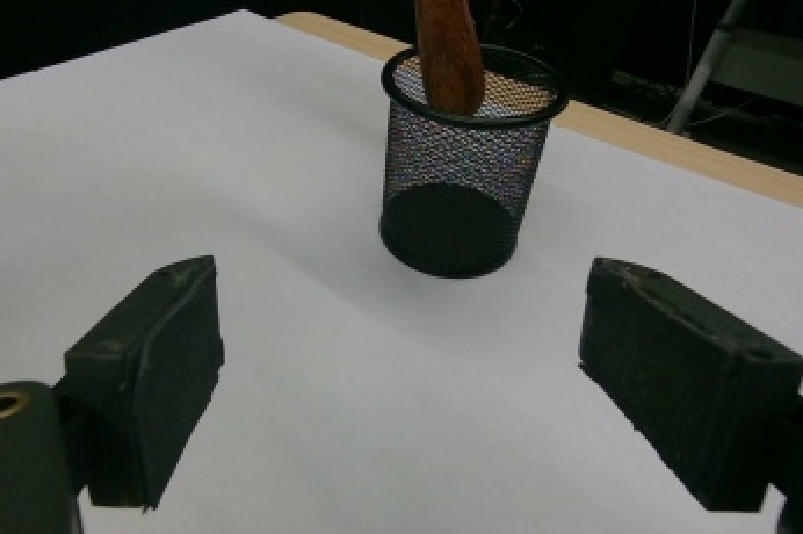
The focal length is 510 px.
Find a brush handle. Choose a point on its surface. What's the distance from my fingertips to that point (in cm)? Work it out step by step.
Where the fingertips would meet: at (396, 284), depth ≈ 11.2 cm
Brush handle: at (451, 61), depth ≈ 22.8 cm
Ahead = object depth − fingertip depth = 22.8 − 11.2 = 11.6 cm
Right of the fingertips ≈ 3.4 cm
Down from the fingertips ≈ -9.4 cm
Straight-line distance = √(ahead² + right² + down²) = √(11.6² + 3.4² + (-9.4)²) = 15.3 cm
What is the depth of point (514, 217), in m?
0.266
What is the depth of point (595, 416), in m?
0.220
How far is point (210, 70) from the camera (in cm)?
46.7
